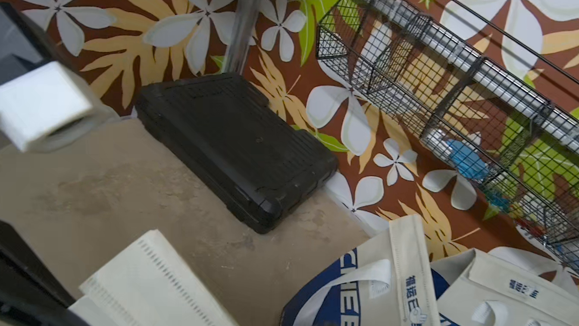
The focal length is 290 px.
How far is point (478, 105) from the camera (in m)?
0.512
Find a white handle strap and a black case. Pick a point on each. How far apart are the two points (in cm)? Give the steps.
White handle strap: at (376, 270), depth ≈ 29.0 cm
Black case: at (261, 163), depth ≈ 55.8 cm
Offset across the image ≈ 20.2 cm
Depth offset = 55.8 − 29.0 = 26.8 cm
Distance = √(offset across the image² + depth offset²) = √(20.2² + 26.8²) = 33.6 cm
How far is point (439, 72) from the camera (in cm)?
52.9
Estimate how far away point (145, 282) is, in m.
0.130
